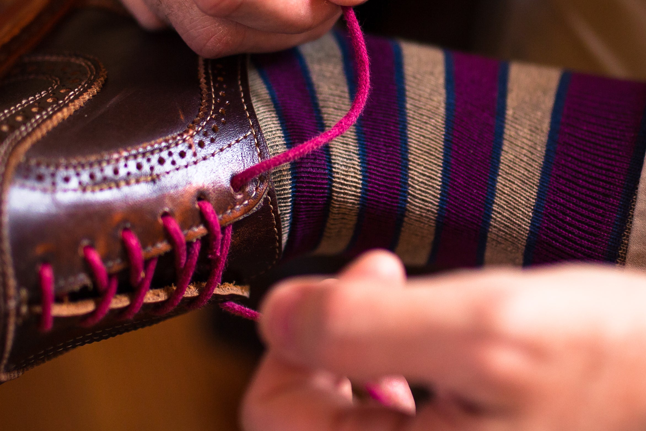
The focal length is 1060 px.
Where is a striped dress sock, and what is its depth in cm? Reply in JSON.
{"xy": [454, 157], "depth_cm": 45.0}
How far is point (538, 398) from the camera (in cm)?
29.5
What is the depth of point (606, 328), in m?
0.30
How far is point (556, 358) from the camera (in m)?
0.29
